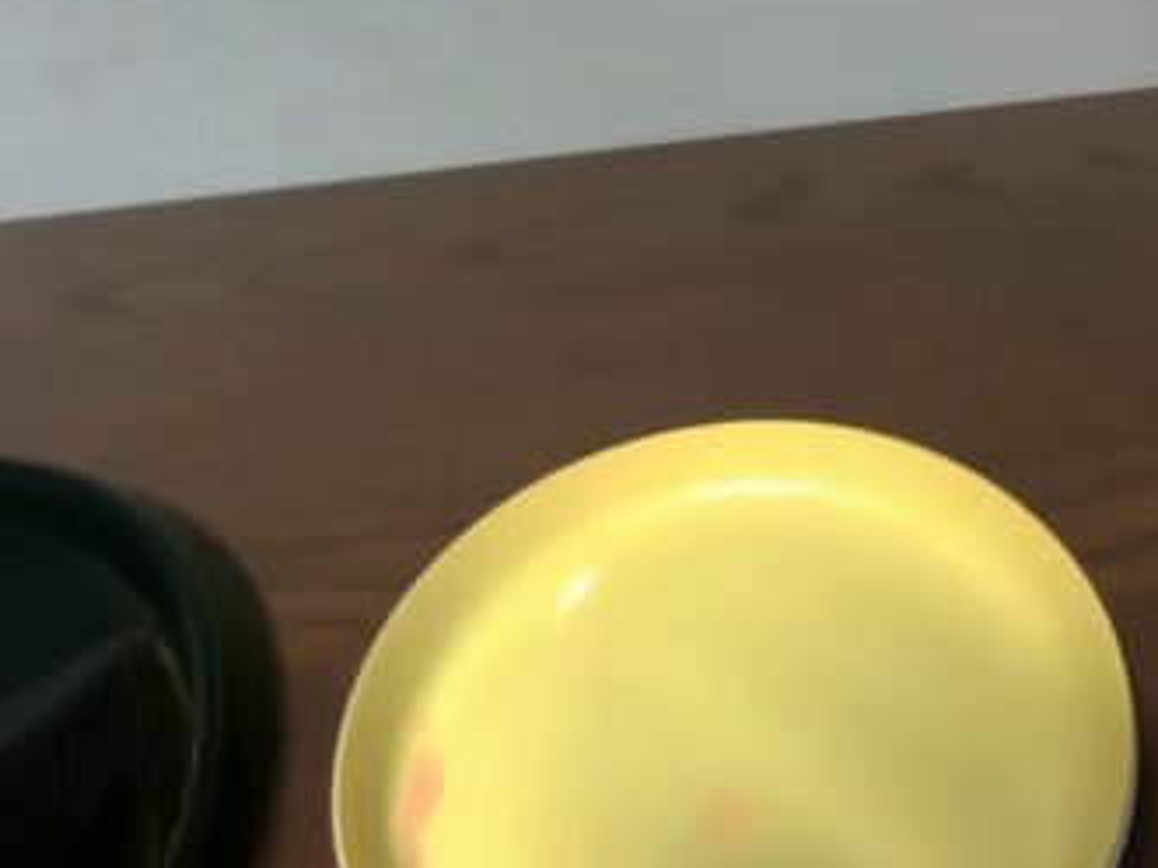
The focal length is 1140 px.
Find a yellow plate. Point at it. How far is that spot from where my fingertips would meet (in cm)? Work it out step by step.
Where the fingertips would meet: at (711, 710), depth ≈ 9.5 cm
Yellow plate: at (743, 687), depth ≈ 29.5 cm
Ahead = object depth - fingertip depth = 29.5 - 9.5 = 20.0 cm
Right of the fingertips ≈ 0.8 cm
Down from the fingertips ≈ 6.8 cm
Total distance = √(ahead² + right² + down²) = √(20.0² + 0.8² + 6.8²) = 21.1 cm
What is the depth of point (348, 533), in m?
0.38
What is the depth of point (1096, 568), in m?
0.32
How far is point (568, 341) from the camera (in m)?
0.46
